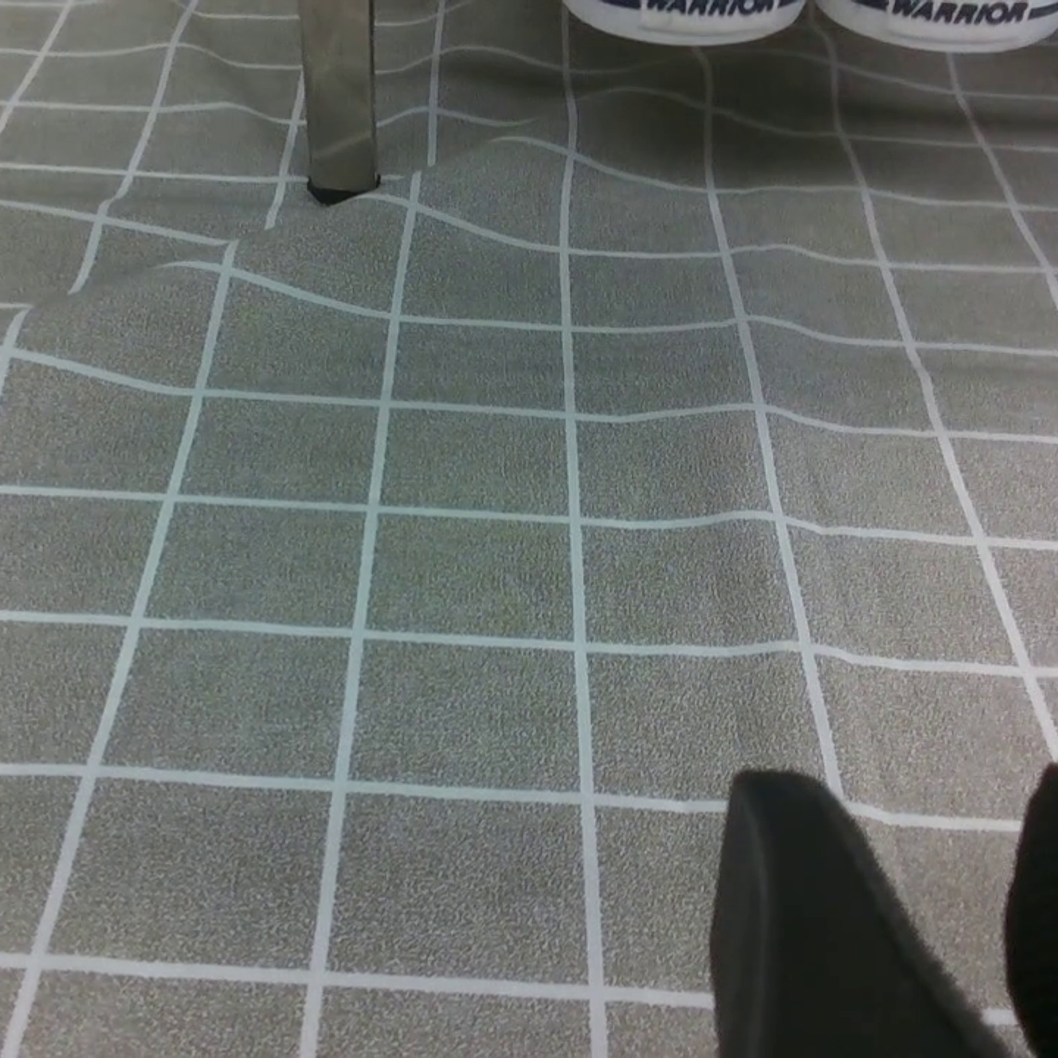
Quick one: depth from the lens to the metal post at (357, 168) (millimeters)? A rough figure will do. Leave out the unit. 422
